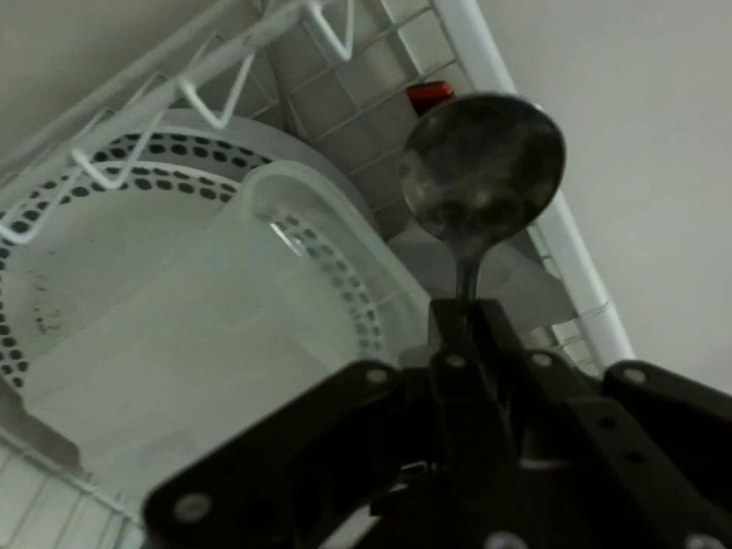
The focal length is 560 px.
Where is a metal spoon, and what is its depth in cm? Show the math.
Location: (483, 165)
Edges: (425, 231), (532, 103)
Apparent span = √((532 − 425)² + (231 − 103)²) = 167 px
Real span ≈ 4.6 cm
Depth = focal length × real span / apparent span = 560 × 4.6 / 167 = 15.4 cm
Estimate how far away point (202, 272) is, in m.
0.251
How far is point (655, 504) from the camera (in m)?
0.076
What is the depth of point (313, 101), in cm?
35.8
